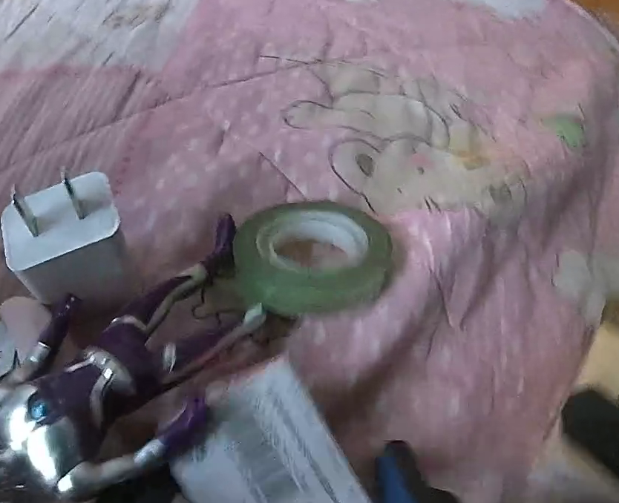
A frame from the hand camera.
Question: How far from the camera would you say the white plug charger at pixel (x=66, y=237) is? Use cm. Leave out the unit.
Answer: 10.1

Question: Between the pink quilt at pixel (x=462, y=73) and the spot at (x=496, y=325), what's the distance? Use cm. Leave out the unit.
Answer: 16.0

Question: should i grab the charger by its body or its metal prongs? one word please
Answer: body

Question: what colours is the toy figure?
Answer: purple and silver

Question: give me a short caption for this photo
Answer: odds and ends on a quilt

